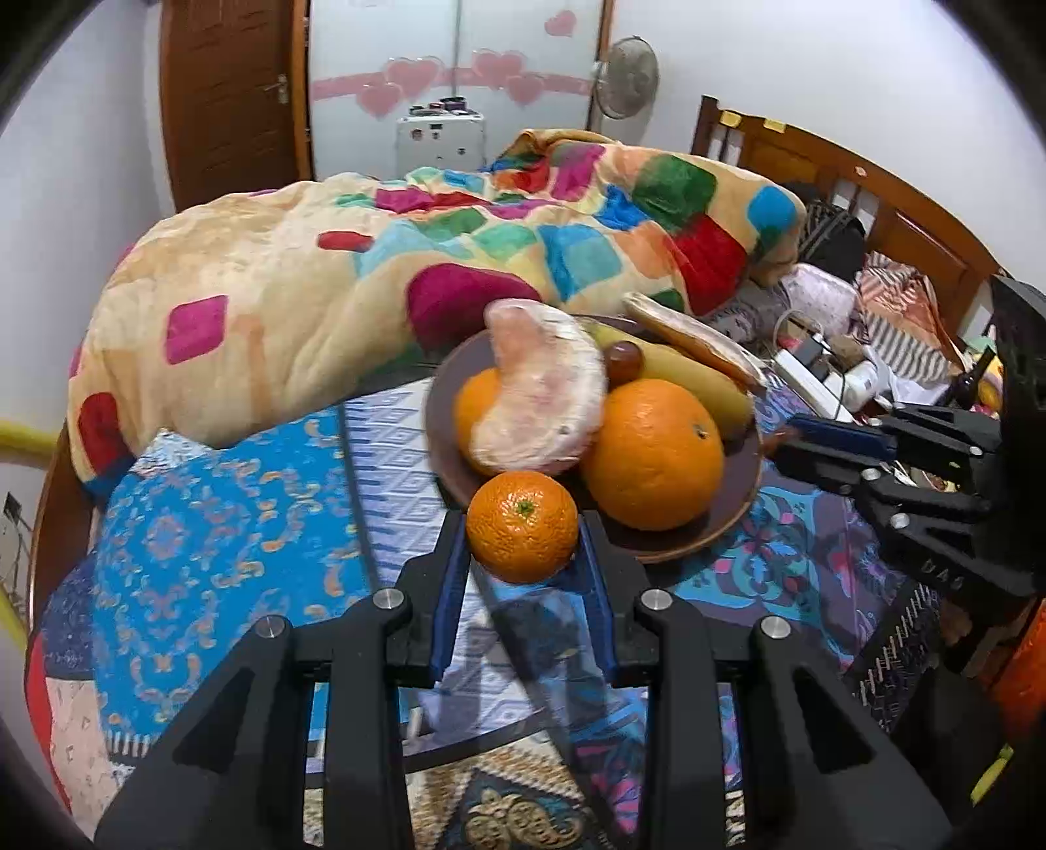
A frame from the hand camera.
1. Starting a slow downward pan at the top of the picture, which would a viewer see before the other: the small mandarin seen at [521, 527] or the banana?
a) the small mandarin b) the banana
b)
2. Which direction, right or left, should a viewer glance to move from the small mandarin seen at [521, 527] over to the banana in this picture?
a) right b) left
a)
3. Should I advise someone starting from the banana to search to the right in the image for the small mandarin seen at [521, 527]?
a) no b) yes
a)
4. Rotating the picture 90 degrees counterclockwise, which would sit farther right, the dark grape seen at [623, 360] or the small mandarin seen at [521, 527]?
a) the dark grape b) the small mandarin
b)
